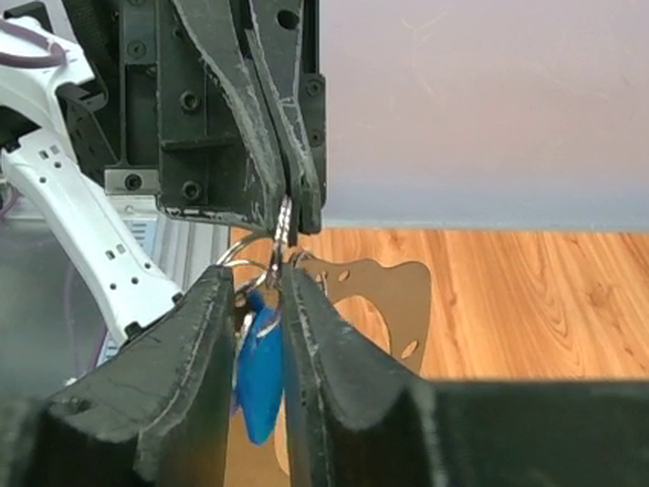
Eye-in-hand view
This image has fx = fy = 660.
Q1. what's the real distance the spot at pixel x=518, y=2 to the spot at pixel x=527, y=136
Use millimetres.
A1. Around 180 mm, point to point.

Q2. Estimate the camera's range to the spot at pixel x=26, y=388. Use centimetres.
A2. It's about 63.6 cm away.

